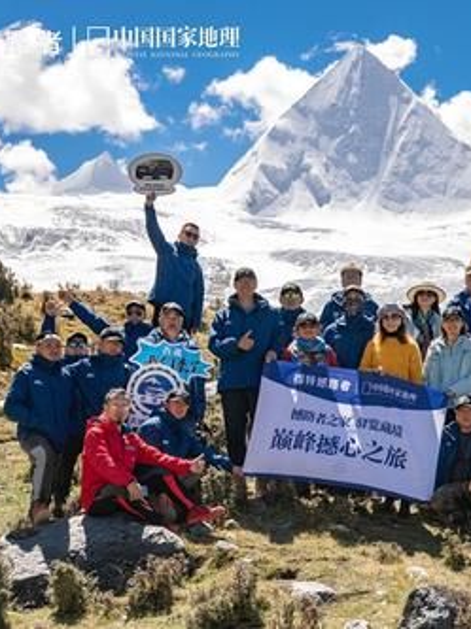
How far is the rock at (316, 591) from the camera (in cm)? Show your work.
Opposite edges: (289, 585), (336, 595)
Actual span ≈ 34.9 cm
Span in pixels = sqrt((336 - 289)^2 + (595 - 585)^2) = 48 px
Focal length ≈ 1100 px
Distance = focal length * actual span / span in pixels = 1100 * 34.9 / 48 = 799.8 cm
